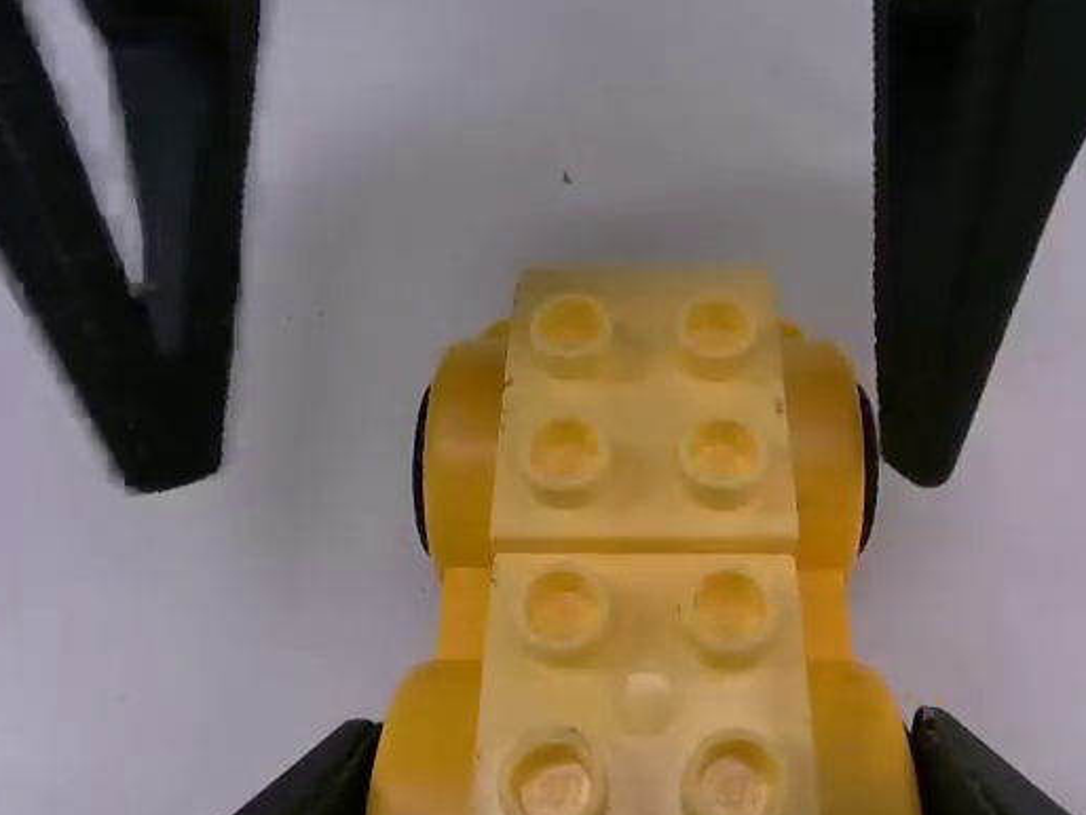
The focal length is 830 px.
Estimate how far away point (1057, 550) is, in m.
0.129
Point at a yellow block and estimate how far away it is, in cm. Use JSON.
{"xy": [647, 799], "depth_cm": 7.5}
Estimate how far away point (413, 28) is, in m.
0.201
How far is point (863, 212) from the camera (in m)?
0.167
